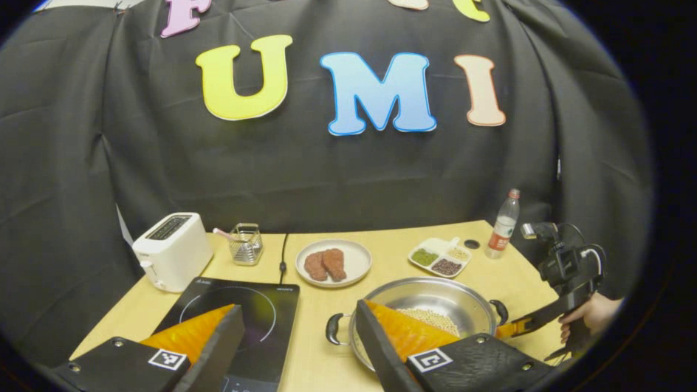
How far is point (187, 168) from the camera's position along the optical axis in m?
0.735

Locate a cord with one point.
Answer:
[282,264]

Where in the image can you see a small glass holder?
[246, 244]

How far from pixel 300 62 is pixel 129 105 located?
751mm

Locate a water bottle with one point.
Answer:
[505,224]

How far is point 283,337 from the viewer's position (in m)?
0.355

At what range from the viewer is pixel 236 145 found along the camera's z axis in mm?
732

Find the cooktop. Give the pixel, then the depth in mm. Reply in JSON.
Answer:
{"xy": [250, 320], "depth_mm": 386}

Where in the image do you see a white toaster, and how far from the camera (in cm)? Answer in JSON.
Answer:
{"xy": [173, 250], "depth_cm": 45.8}

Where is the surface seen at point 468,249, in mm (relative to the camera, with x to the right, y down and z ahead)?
(418, 200, 715)

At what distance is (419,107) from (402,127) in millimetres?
107

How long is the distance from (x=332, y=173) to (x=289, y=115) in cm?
27.0

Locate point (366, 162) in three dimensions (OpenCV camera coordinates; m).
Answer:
(0.065, -0.132, 0.805)

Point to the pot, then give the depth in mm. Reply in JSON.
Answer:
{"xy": [427, 302], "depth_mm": 448}

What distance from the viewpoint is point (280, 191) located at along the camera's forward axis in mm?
814

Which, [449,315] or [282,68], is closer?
[449,315]

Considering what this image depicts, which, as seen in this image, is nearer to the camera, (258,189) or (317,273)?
(317,273)

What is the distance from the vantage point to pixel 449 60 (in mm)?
691

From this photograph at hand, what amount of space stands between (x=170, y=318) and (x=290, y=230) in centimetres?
58.3

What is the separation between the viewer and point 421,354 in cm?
8.0

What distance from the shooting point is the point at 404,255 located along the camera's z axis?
0.714 m

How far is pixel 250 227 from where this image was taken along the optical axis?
763 mm
